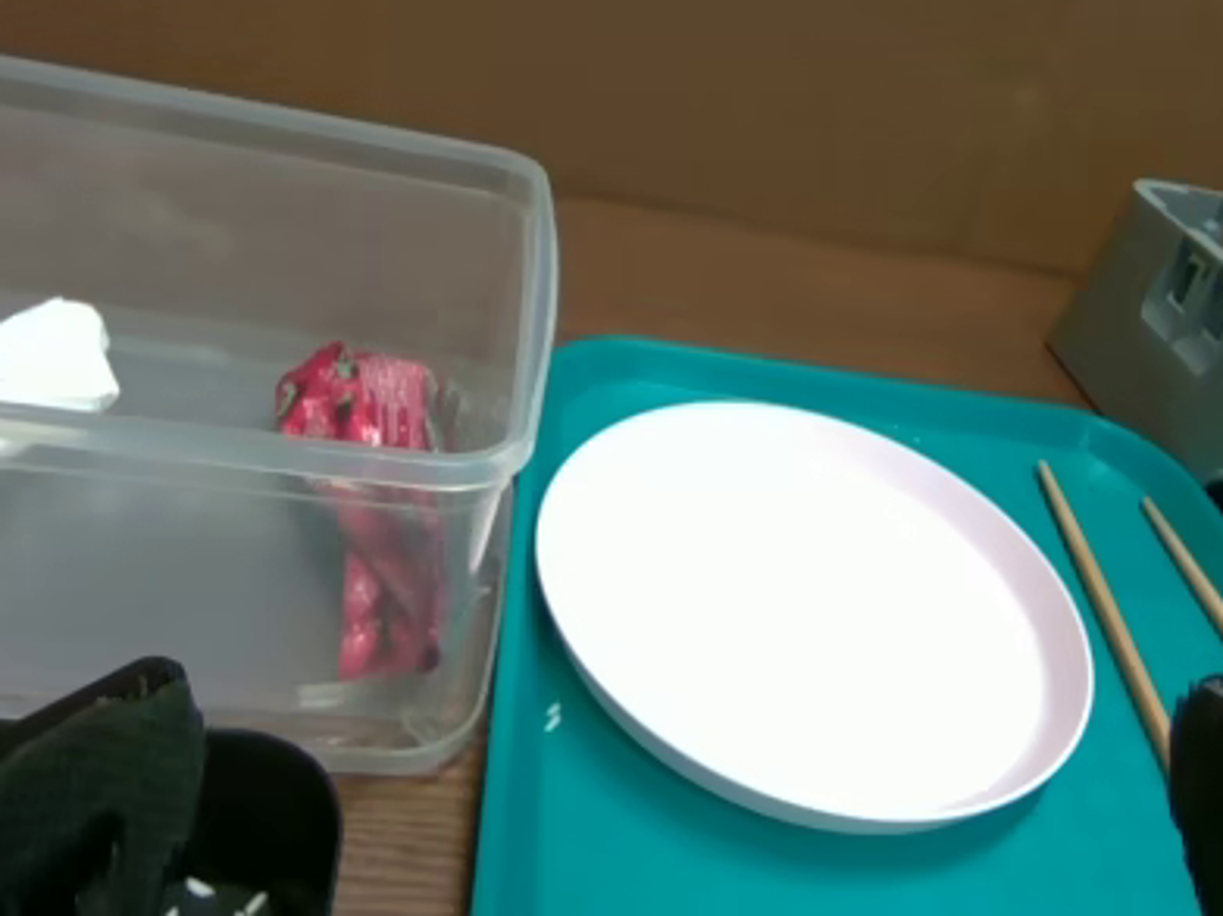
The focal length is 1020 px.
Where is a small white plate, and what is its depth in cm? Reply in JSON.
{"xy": [817, 614], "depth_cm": 34.3}
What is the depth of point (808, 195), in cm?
63.2
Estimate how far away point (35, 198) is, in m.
0.349
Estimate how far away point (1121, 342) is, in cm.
52.7
